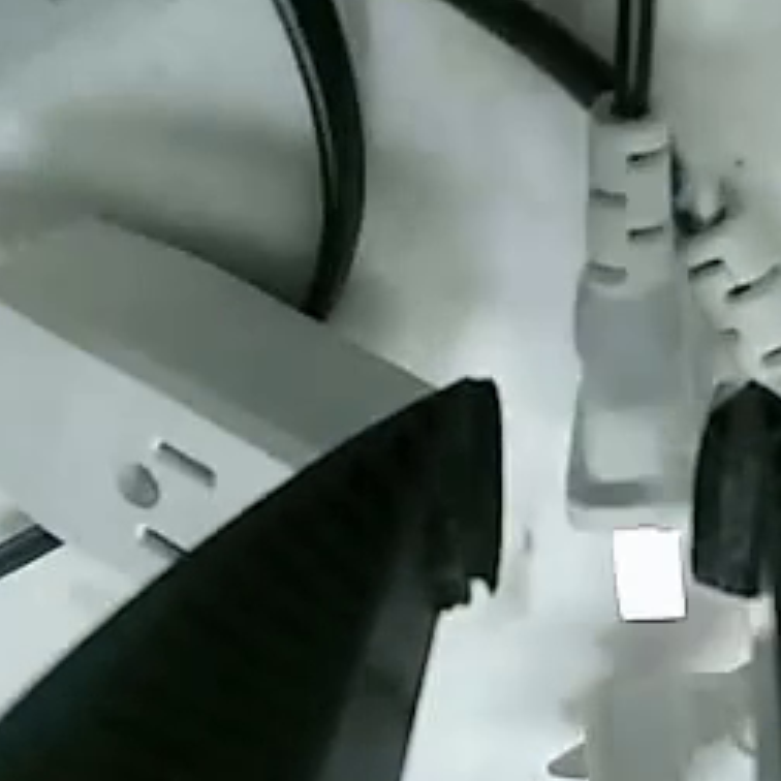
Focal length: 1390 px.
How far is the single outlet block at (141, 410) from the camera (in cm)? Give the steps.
True size ≈ 3.3 cm
Endpoints: (65, 543), (222, 272)
Size in the image = √((222 − 65)² + (543 − 272)²) = 313 px
Distance = focal length × true size / size in the image = 1390 × 3.3 / 313 = 14.7 cm
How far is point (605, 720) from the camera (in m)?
0.176
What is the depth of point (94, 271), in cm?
14.2
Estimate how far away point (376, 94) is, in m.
0.140
